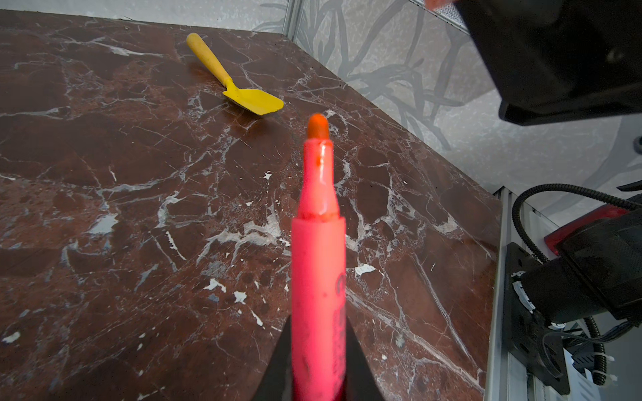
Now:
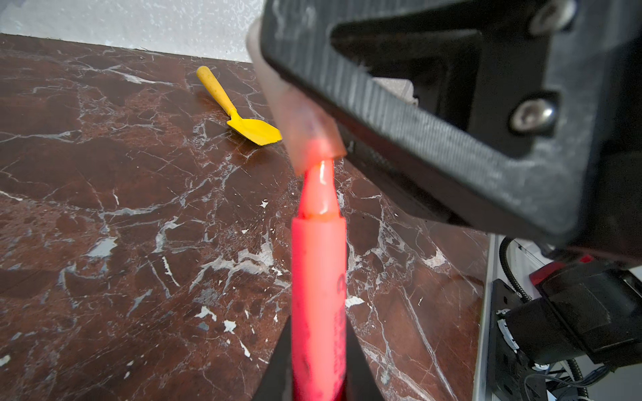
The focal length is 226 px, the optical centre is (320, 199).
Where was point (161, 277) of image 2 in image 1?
[166, 251]
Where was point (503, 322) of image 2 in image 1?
[518, 284]
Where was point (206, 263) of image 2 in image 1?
[211, 237]
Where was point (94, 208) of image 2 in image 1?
[91, 185]
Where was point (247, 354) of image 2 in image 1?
[259, 323]
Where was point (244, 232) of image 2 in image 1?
[248, 204]
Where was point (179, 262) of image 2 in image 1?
[183, 236]
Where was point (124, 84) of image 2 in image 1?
[111, 57]
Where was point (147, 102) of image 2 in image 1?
[137, 75]
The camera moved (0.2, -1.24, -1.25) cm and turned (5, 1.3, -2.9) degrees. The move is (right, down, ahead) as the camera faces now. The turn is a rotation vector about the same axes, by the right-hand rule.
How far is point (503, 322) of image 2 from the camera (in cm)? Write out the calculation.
Match in image 1: (518, 284)
Lens distortion: small, but non-square pixels can throw off triangulation
Depth ≈ 30.7 cm
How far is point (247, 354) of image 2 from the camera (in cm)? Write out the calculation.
Match in image 1: (259, 323)
Lens distortion: small, but non-square pixels can throw off triangulation
Depth ≈ 18.4 cm
